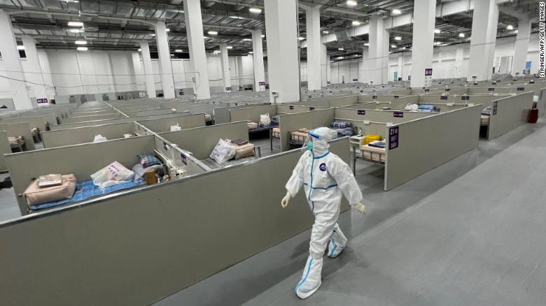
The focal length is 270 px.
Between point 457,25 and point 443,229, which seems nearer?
point 443,229

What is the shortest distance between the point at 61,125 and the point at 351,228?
6.10 m

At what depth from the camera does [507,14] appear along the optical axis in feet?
52.5

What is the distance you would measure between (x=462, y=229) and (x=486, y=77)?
50.1 ft

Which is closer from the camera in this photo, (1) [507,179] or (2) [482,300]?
(2) [482,300]

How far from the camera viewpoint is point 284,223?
2.98 meters

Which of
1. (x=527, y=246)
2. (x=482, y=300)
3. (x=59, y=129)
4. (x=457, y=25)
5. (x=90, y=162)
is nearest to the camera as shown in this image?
(x=482, y=300)

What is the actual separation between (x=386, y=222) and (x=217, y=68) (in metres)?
29.6

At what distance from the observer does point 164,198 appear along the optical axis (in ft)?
7.02

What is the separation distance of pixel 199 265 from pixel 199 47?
11.3 m

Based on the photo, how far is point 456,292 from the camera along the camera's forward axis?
2193 millimetres

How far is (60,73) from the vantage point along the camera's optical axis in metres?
22.4

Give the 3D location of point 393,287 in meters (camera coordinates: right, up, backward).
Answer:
(1.03, -1.16, -2.29)

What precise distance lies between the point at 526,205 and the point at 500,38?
30719 millimetres

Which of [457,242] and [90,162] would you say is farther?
[90,162]

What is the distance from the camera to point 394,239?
2977 mm

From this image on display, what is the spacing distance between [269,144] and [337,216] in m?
5.65

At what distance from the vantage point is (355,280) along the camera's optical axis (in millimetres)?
2395

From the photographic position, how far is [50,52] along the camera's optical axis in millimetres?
21906

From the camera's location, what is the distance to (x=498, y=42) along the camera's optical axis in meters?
25.4

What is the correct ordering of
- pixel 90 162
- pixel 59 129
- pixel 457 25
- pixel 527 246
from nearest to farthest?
pixel 527 246, pixel 90 162, pixel 59 129, pixel 457 25

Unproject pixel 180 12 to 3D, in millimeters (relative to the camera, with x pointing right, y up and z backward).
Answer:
(-4497, 6890, -13039)

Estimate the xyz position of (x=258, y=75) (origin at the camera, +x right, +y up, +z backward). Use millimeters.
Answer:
(-1100, 5927, -20453)
